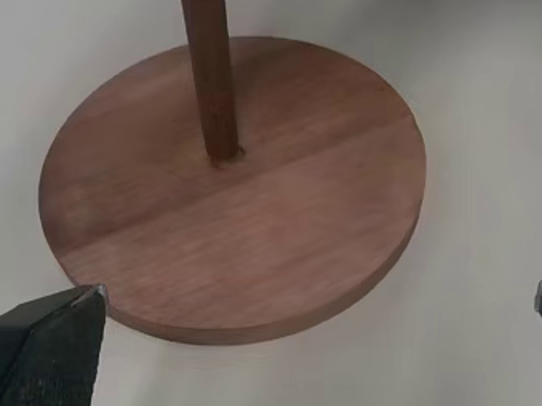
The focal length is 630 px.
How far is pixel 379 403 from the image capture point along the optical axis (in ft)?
0.585

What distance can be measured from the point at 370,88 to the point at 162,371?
0.132 meters

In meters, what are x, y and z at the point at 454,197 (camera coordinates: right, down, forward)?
(0.065, -0.002, 0.223)

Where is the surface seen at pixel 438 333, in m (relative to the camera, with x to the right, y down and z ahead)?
(0.051, 0.040, 0.191)

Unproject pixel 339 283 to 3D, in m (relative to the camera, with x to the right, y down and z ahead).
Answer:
(0.021, 0.025, 0.195)

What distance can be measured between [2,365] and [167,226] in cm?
14.7

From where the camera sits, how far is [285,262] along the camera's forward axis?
0.201 metres

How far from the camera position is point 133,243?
21.2cm

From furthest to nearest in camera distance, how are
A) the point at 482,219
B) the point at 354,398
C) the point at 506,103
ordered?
the point at 506,103, the point at 482,219, the point at 354,398

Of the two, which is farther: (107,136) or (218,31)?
(107,136)

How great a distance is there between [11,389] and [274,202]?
154 mm

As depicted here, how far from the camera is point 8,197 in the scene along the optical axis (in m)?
0.243

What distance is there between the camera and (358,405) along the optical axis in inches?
7.03

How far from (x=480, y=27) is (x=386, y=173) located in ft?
0.337

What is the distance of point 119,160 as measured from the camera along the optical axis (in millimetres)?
236

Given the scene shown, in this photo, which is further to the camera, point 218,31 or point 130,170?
point 130,170

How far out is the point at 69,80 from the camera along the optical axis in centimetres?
28.4

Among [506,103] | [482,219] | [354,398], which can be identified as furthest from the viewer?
[506,103]

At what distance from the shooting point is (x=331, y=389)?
0.599 feet

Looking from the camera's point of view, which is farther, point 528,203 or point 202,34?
point 528,203

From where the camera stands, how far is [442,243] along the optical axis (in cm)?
21.1

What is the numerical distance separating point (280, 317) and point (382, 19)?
6.32 inches

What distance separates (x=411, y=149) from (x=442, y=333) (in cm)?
6.9
